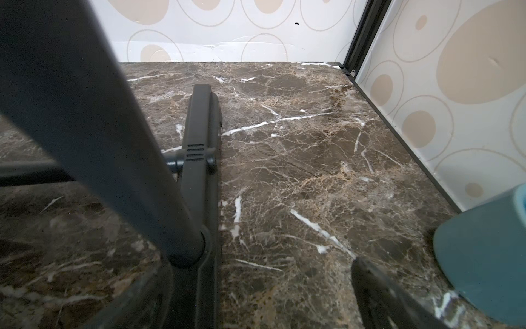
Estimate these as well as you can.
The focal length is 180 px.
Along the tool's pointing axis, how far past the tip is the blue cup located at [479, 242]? About 3.4 cm along the axis.
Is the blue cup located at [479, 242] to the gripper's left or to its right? The blue cup located at [479, 242]? right.
